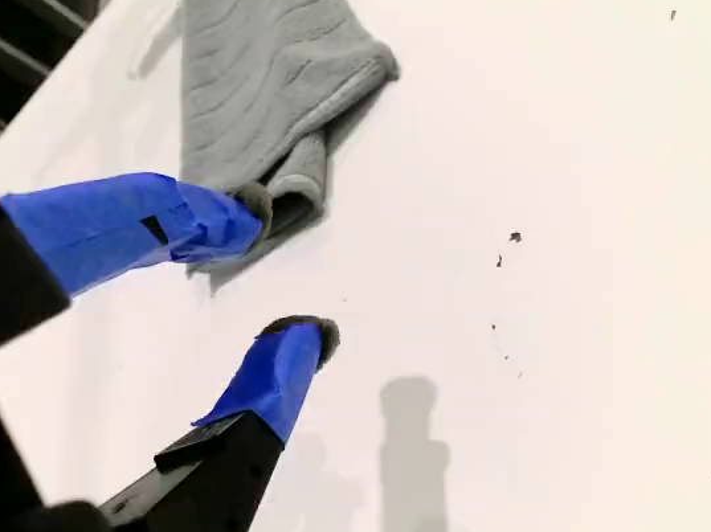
1. The surface at (609, 46) closer than 10 centimetres to the lens?
no
2. Give me the depth of the surface at (689, 35). Measure in cm. Tell me briefly.
Roughly 17.0 centimetres from the viewpoint.
3. Where along the depth axis is the surface at (636, 298), counting from the camera in cm? Answer in a sentence.
Its depth is about 15.5 centimetres.
4. How much more remote from the camera is the surface at (228, 355) than the surface at (697, 68) in cm? Tell me briefly.
Something like 8.6 centimetres.
5. Relative to the surface at (442, 122), how far back does the surface at (76, 85) sit in cm? Tell me briefly.
Approximately 30.1 centimetres.
